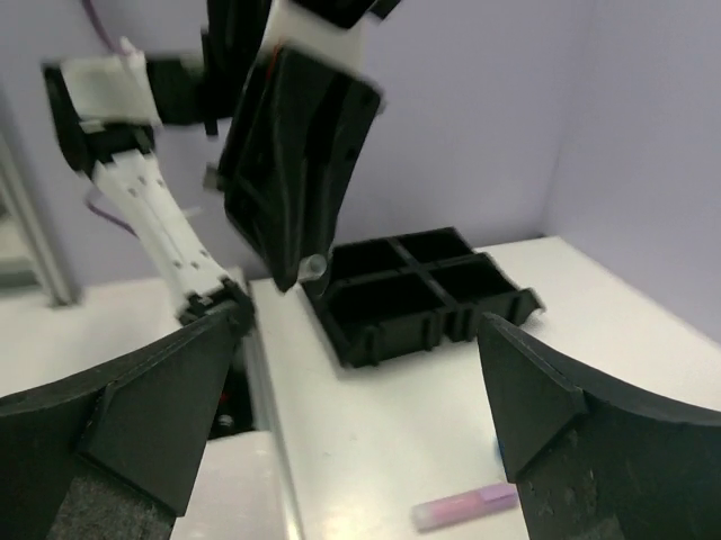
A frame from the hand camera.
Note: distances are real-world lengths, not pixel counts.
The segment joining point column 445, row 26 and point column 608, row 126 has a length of 36.7 cm.
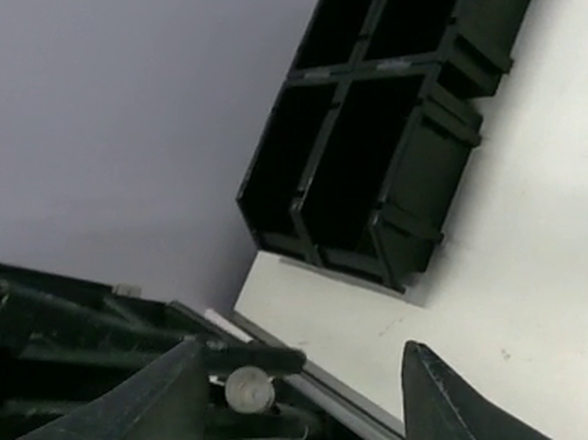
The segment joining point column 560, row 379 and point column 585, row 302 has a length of 5.4 cm.
